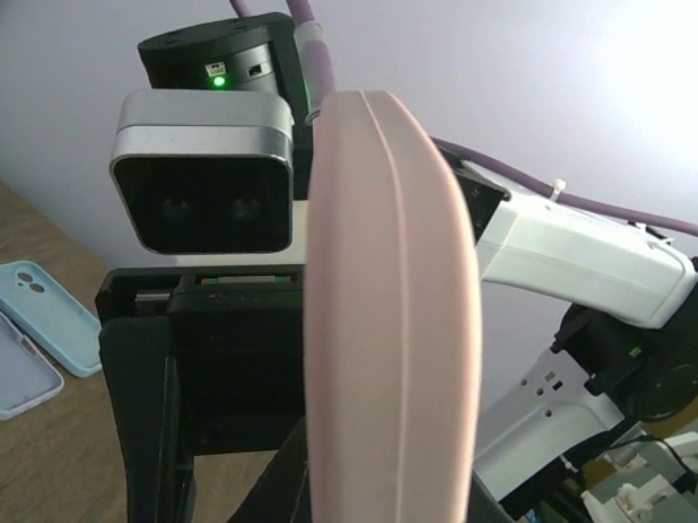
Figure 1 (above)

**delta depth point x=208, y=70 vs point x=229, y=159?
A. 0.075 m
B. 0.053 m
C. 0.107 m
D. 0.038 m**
A

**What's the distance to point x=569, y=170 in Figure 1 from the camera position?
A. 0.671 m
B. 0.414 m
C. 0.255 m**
A

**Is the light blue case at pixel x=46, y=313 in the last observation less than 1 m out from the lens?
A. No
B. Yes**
B

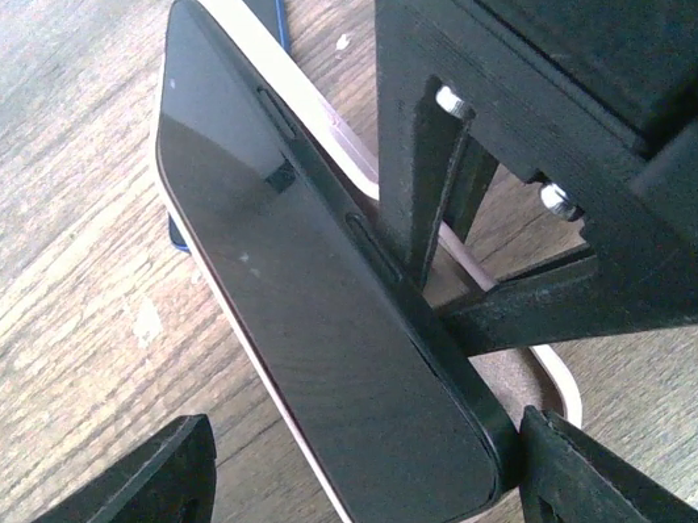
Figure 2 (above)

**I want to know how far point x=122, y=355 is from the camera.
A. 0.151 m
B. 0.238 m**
B

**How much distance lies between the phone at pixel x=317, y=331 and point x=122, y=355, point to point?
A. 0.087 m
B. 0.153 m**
B

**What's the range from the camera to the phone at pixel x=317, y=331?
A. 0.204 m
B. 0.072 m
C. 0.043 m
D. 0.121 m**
D

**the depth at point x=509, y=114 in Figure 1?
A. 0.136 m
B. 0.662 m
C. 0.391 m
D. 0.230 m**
B

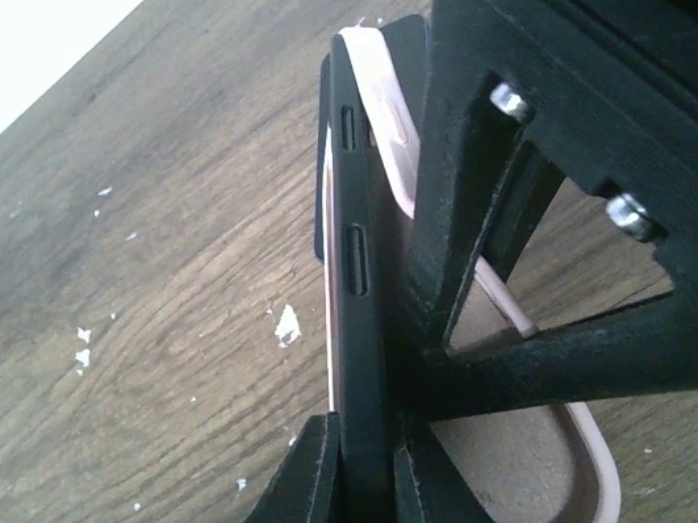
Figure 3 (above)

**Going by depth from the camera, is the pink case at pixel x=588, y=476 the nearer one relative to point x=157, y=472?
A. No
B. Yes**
B

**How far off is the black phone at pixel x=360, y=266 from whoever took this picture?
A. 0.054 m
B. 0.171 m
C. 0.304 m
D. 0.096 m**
D

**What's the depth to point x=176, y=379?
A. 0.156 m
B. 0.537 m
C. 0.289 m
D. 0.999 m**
C

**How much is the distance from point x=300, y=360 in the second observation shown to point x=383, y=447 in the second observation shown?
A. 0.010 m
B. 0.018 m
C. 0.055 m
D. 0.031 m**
D

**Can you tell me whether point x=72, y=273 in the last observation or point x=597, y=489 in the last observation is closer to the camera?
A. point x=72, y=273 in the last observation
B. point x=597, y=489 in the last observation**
B

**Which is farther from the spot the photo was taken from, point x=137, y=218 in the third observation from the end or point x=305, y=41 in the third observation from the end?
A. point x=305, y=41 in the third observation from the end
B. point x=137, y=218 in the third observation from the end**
A

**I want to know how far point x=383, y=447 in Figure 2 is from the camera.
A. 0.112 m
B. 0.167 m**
A

